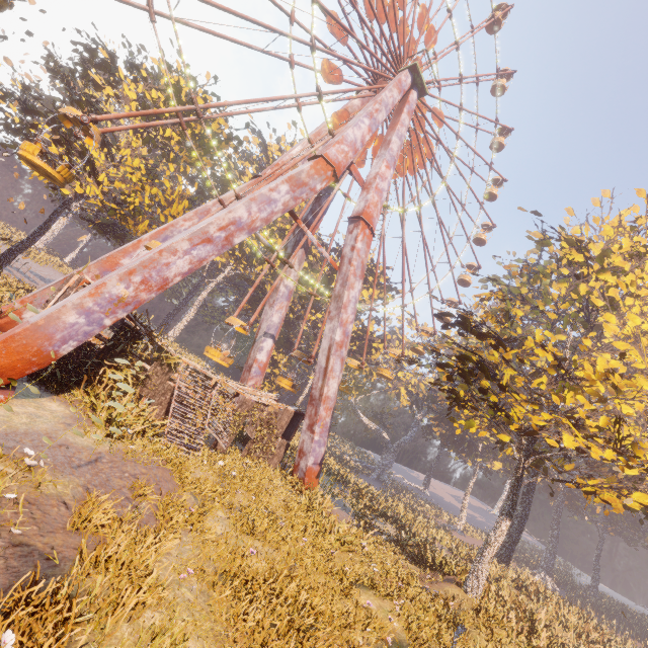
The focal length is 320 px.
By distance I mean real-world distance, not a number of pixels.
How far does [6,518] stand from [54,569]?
3.91 ft

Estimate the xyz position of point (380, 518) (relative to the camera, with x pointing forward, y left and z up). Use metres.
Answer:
(24.95, -4.33, -15.01)

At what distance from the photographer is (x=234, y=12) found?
15.0 m

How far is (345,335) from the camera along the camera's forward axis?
18969 millimetres

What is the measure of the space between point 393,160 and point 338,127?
491 cm

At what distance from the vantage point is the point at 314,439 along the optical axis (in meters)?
18.1

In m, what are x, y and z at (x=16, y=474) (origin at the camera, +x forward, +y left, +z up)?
(6.05, 5.74, -2.81)

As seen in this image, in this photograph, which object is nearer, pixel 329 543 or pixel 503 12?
pixel 329 543

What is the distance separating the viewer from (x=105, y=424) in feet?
35.1

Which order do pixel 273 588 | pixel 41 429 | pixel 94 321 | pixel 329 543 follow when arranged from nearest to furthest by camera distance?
pixel 273 588
pixel 41 429
pixel 94 321
pixel 329 543

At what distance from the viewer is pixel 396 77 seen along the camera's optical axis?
2194 centimetres

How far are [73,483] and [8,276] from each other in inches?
1069

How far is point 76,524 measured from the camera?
5996 mm

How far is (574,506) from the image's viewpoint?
46562mm

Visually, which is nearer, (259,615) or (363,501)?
(259,615)

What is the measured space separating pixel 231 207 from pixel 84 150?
11603 mm

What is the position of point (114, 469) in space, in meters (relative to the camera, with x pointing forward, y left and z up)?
(8.91, 5.75, -4.00)

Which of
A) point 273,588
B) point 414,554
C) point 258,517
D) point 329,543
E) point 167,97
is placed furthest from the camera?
point 167,97

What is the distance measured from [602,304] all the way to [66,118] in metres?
24.0

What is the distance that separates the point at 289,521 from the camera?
1256 cm

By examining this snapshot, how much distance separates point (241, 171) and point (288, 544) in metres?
54.0

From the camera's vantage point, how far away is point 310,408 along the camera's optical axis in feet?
61.7

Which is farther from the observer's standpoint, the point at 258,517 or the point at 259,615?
the point at 258,517
